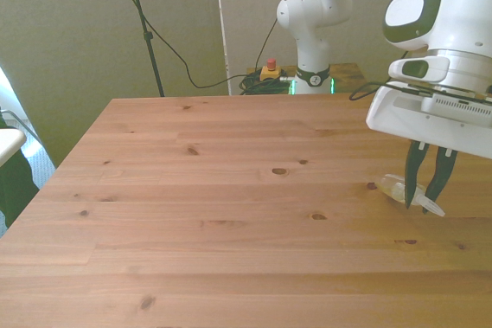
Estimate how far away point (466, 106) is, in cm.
45.1
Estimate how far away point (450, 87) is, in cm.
43.3
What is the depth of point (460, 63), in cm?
42.5
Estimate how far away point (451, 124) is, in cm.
45.7
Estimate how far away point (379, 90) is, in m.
0.47
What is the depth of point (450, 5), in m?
0.44
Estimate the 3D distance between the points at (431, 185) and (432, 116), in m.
0.10
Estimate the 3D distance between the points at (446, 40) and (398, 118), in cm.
11.7
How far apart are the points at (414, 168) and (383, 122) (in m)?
0.08
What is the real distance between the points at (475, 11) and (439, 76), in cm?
8.6
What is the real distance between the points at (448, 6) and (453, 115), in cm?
14.4
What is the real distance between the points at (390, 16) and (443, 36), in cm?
9.3
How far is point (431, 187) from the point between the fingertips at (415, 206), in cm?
3.9
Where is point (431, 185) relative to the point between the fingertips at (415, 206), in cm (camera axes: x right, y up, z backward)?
1.4, 3.4, 1.8
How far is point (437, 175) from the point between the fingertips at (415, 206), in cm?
5.8
